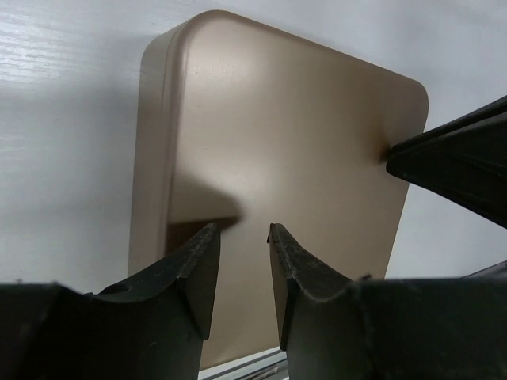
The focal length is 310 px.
Operator: How much approach distance remains between the fingertips and the lid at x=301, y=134 in inches?
Robot: 1.8
Operator: Left/right offset of the lid with respect to the end effector in inches? Use signs: + is right.
Robot: 1.2
